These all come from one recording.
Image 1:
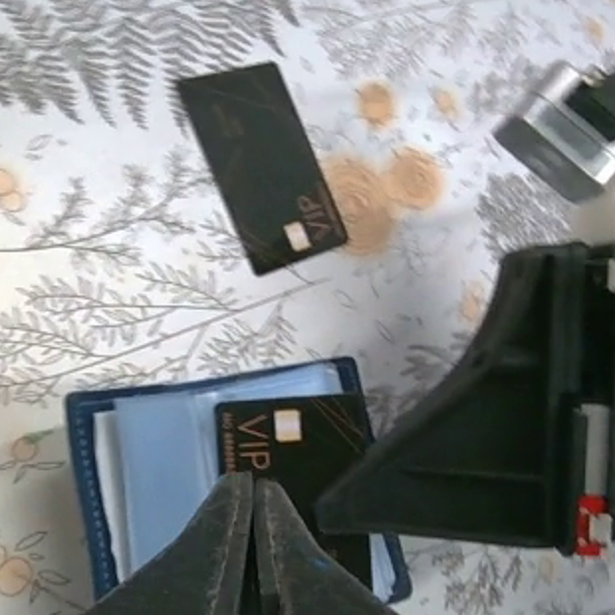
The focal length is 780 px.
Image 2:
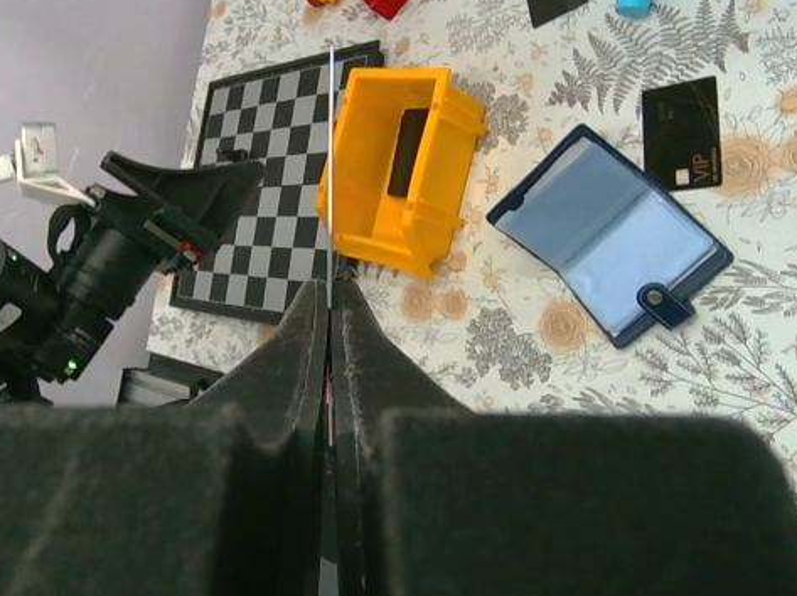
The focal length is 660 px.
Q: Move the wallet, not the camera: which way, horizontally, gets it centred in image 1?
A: Right
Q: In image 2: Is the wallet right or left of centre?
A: Right
